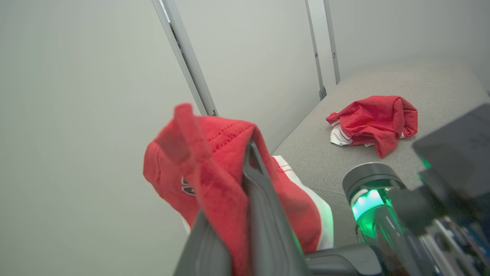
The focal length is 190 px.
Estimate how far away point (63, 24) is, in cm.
41.0
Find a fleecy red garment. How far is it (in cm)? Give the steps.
Location: (378, 117)
Edges: (360, 100), (395, 146)
Span in pixels = sqrt((395 - 360)^2 + (146 - 100)^2) = 58 px
True span: about 13.3 cm
Distance from the camera = focal length * true span / span in pixels = 190 * 13.3 / 58 = 43.6 cm
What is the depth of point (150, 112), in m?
0.571
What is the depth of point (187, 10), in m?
0.643
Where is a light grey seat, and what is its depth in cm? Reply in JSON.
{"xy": [438, 84], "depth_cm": 61.3}
